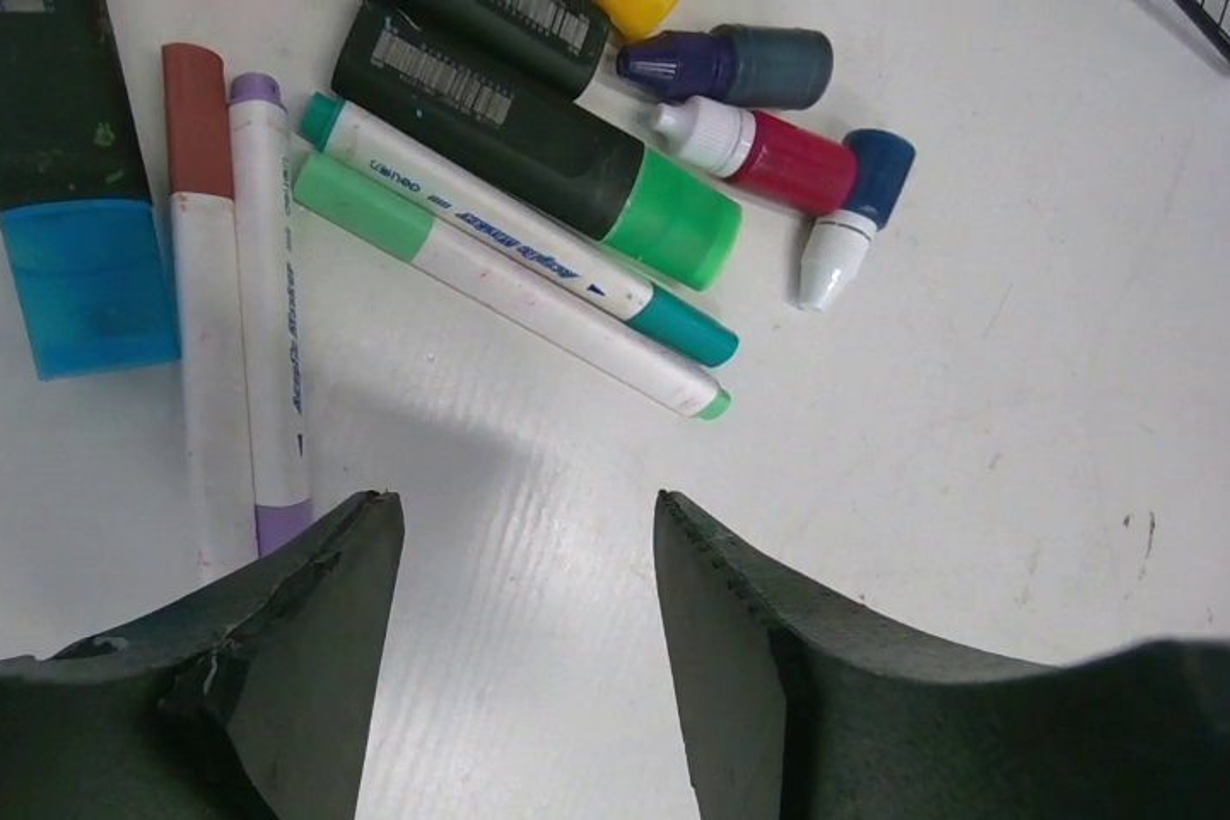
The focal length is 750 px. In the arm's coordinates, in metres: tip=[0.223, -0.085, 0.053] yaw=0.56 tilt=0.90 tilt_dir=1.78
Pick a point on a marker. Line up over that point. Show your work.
Marker: pixel (386, 221)
Where the gripper would land: (466, 485)
Offset right in the image ≈ -0.022 m
Offset up in the image ≈ 0.061 m
Image right, in the arm's axes = (cos(yaw), sin(yaw)) = (cos(0.56), sin(0.56)) = (0.847, 0.531)
Image up, in the arm's axes = (-sin(yaw), cos(yaw)) = (-0.531, 0.847)
Move = offset right × image right + offset up × image up = -0.022 × (0.847, 0.531) + 0.061 × (-0.531, 0.847) = (-0.051, 0.040) m
New position = tip + move = (0.223, -0.085) + (-0.051, 0.040) = (0.172, -0.045) m
Distance to move = √((-0.051)² + 0.040²) = 0.065 m
Already lined up (within 0.02 m)? 0.065 ≥ 0.02, so no
